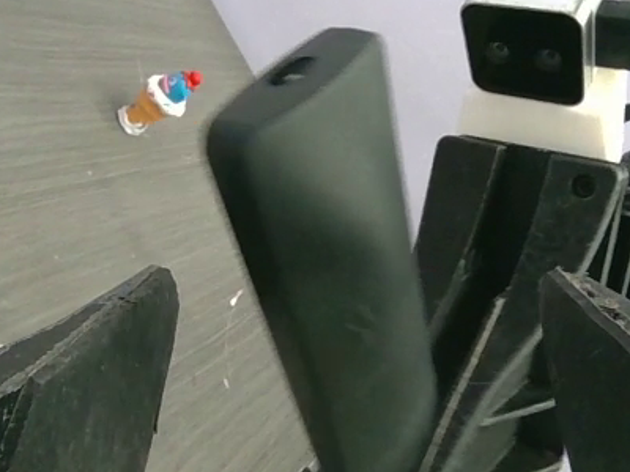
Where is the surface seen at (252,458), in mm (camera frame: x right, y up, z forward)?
(-46, -169, 535)

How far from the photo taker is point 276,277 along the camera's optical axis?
12.2 cm

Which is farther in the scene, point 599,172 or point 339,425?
point 599,172

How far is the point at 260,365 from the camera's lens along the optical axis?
60.1cm

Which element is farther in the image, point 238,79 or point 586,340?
point 238,79

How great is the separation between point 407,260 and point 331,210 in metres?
0.032

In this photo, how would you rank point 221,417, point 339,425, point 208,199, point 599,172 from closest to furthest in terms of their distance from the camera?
point 339,425, point 599,172, point 221,417, point 208,199

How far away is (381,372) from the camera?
0.502 ft

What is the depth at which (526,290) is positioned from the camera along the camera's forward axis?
0.199 m

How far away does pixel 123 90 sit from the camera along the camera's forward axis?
627 mm

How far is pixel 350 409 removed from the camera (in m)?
0.150

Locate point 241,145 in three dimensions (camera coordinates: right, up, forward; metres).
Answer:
(-0.011, 0.014, 0.108)

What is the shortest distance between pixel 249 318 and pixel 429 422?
17.76 inches

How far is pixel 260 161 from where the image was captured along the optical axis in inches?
4.31

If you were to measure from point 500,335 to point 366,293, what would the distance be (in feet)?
0.233

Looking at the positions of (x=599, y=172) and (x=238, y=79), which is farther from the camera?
(x=238, y=79)

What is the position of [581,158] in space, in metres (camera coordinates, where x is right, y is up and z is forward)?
(0.086, 0.025, 0.211)

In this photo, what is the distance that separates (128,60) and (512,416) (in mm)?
563

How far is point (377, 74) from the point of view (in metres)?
0.126

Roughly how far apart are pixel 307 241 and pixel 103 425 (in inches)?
1.73

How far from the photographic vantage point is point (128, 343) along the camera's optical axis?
0.397 feet

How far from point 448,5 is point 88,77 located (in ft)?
1.428

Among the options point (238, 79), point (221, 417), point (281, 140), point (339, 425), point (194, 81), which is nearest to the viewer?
point (281, 140)
